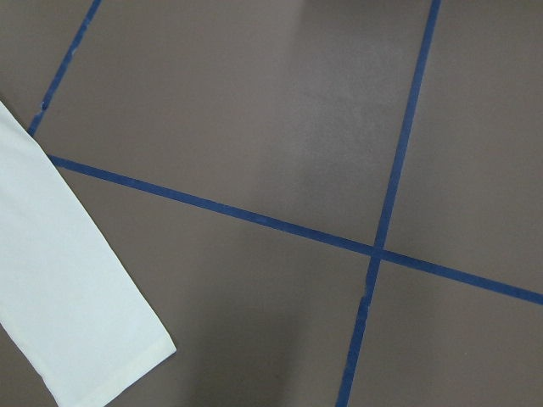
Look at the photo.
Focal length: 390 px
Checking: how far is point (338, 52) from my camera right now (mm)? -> 452
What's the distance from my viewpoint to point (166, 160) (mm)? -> 425
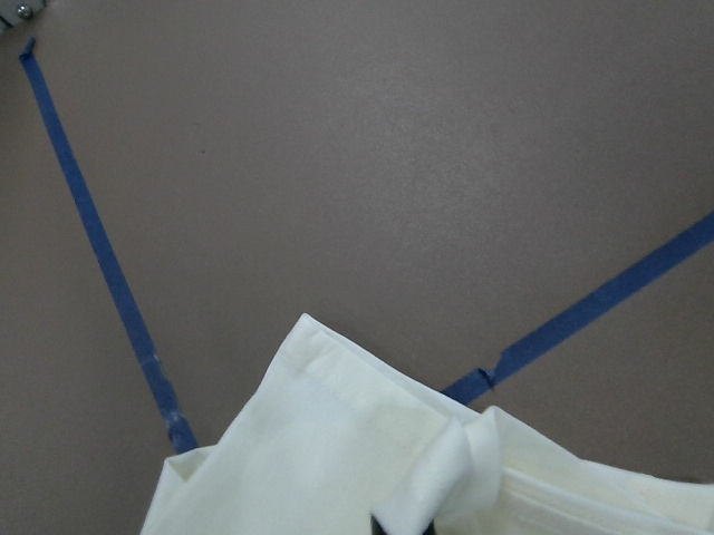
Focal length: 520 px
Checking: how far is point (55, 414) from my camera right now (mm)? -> 252
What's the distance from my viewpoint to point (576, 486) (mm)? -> 186
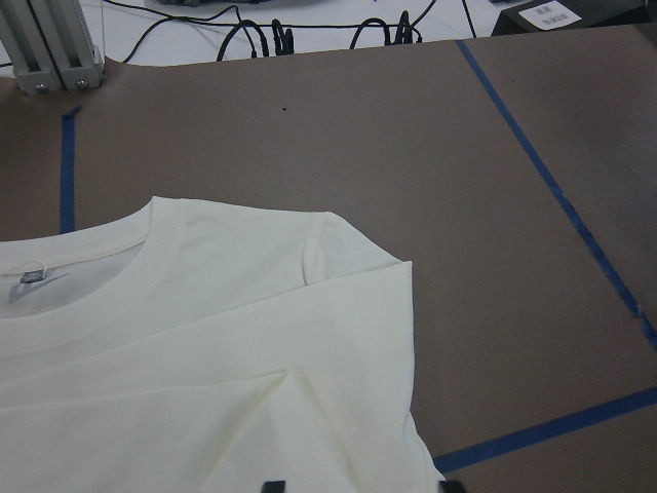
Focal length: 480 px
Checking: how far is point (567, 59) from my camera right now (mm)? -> 534
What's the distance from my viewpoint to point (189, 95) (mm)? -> 441
